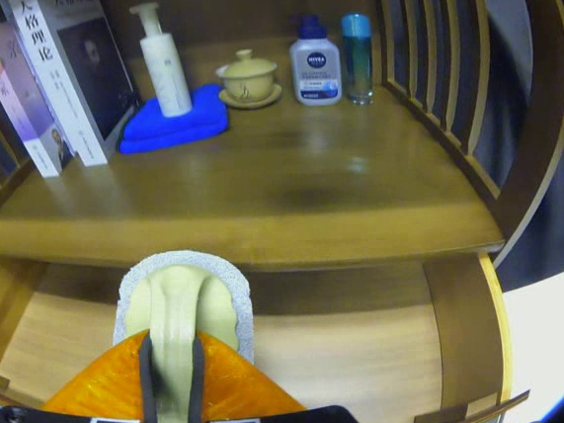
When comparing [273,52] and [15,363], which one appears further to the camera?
[273,52]

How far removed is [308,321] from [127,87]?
0.435 metres

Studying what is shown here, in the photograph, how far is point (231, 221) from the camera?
26.7 centimetres

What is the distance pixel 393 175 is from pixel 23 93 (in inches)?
16.22

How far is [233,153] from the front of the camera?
1.140 feet

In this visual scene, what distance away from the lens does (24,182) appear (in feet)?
1.086

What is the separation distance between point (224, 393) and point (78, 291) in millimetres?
346

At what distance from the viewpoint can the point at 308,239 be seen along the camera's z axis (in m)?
0.250

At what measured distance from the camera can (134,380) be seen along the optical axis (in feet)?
0.281

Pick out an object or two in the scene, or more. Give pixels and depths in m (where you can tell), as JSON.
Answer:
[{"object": "open drawer", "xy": [467, 352]}, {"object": "white lotion bottle", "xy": [315, 66], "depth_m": 0.376}, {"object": "blue-capped clear bottle", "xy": [357, 56]}, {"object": "white pump bottle", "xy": [163, 63], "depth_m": 0.345}, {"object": "pale-handled scrubbing brush", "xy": [183, 309], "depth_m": 0.131}, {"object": "blue cloth", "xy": [176, 124], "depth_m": 0.363}]

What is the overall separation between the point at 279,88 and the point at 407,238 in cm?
30.7

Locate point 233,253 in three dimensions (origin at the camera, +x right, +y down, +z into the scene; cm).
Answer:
(-3.6, 3.6, 24.0)

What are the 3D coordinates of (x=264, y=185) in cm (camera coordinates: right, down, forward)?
(-1.6, -2.8, 30.2)

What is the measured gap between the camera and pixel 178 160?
344 mm

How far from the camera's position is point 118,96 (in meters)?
0.375

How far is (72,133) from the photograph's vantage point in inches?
12.28

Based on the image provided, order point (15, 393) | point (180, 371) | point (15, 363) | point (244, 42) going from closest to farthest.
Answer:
point (180, 371) < point (15, 393) < point (15, 363) < point (244, 42)

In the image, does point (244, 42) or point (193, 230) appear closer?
point (193, 230)
